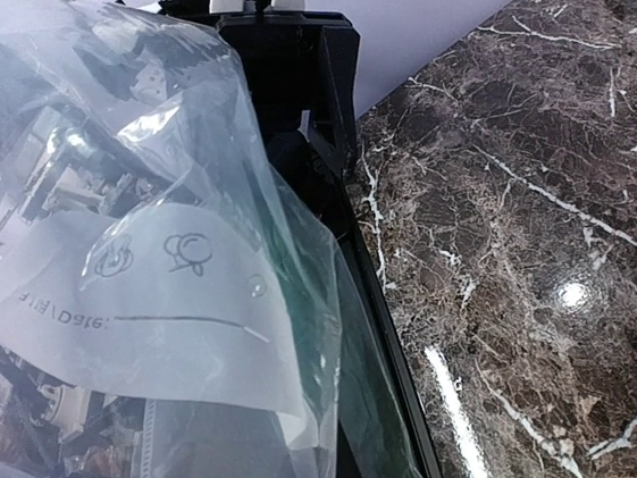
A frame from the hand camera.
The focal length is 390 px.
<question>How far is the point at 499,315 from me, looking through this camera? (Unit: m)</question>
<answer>I'd say 0.308 m.</answer>
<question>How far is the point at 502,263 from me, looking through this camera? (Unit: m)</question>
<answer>I'd say 0.332 m.</answer>
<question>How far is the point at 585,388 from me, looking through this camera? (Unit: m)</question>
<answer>I'd say 0.222 m.</answer>
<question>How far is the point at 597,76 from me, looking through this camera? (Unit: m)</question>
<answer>I'd say 0.349 m.</answer>
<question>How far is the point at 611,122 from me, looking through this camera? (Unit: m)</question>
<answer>I'd say 0.312 m.</answer>
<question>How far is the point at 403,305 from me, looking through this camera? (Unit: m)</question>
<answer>I'd say 0.386 m.</answer>
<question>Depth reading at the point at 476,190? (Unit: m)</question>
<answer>Estimated at 0.402 m.</answer>
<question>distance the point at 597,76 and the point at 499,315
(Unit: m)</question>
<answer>I'd say 0.312 m.</answer>
